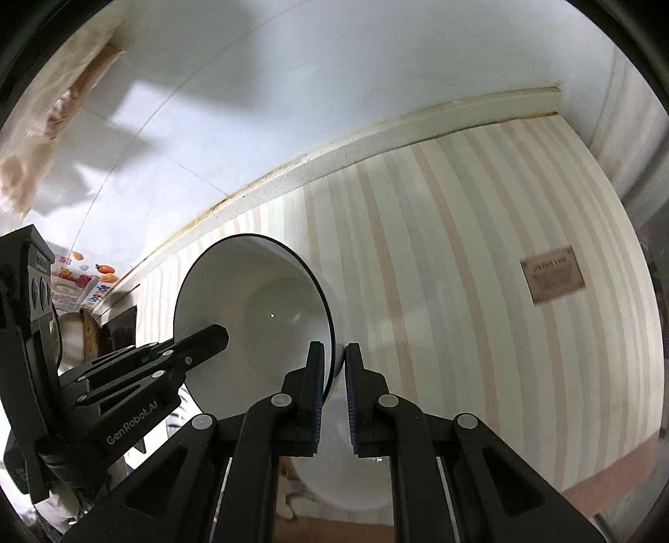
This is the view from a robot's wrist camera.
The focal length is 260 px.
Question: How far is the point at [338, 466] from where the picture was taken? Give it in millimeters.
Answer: Approx. 254 mm

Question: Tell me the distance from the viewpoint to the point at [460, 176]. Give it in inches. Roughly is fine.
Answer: Approx. 11 in

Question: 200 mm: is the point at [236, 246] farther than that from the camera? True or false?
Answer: False

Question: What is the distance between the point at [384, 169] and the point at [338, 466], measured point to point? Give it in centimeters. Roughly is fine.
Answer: Approx. 38 cm

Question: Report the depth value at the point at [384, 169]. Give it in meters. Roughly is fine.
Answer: Approx. 0.31 m

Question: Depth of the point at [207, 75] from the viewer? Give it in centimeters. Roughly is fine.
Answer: Approx. 18 cm

